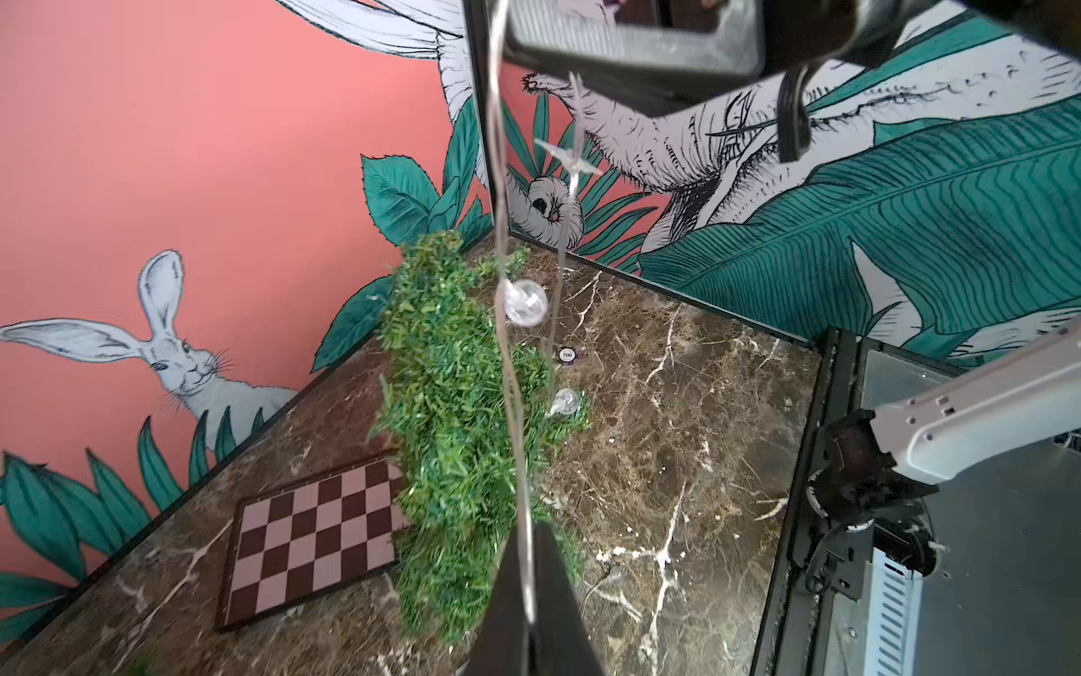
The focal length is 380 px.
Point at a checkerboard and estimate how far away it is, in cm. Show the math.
Location: (313, 529)
Opposite edges: (288, 485), (323, 591)
Size in pixels = sqrt((323 - 288)^2 + (591 - 485)^2) = 112 px
Real size ≈ 14.7 cm
Distance = focal length * real size / size in pixels = 380 * 14.7 / 112 = 49.9 cm
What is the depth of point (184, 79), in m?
0.435
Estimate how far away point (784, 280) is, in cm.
66.6
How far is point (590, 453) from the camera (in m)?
0.557
